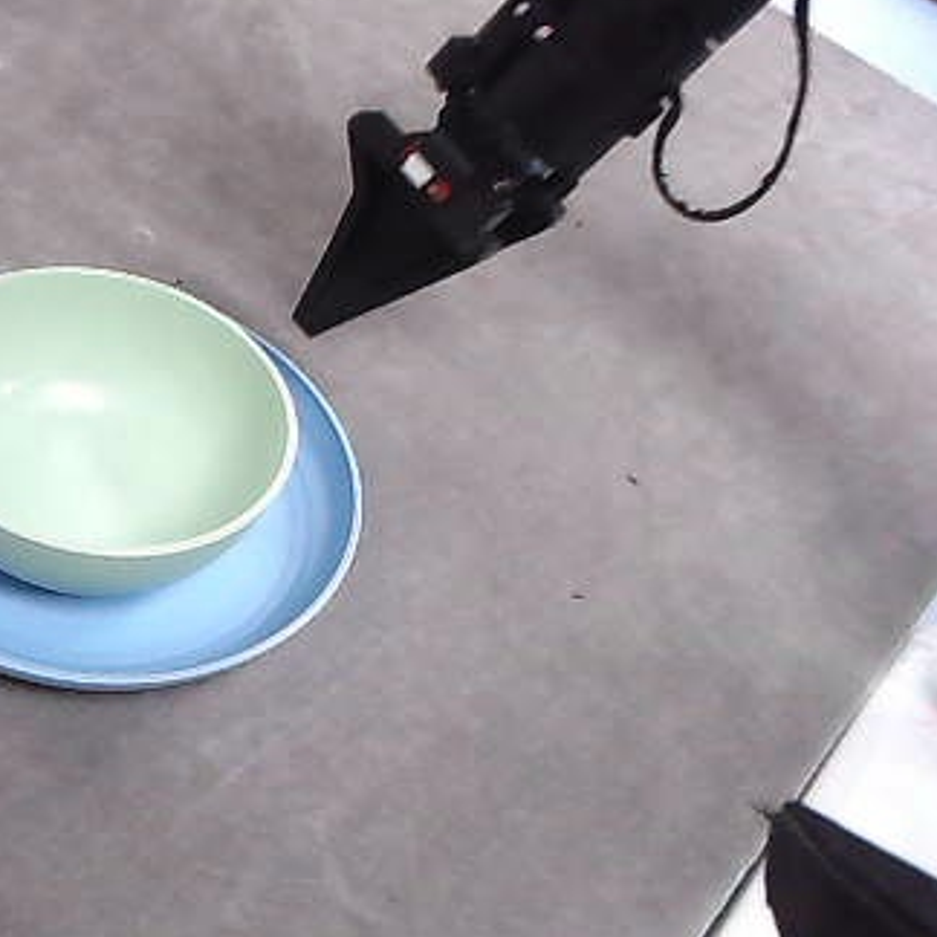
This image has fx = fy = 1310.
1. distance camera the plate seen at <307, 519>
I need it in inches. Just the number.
19.7
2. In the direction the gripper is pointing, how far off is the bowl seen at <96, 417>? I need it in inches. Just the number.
15.4
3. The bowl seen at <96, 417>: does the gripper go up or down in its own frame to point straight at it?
down
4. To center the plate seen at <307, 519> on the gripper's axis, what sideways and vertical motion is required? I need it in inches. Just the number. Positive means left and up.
[-0.3, -3.9]
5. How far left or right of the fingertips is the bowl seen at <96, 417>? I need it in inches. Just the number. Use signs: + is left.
3.0
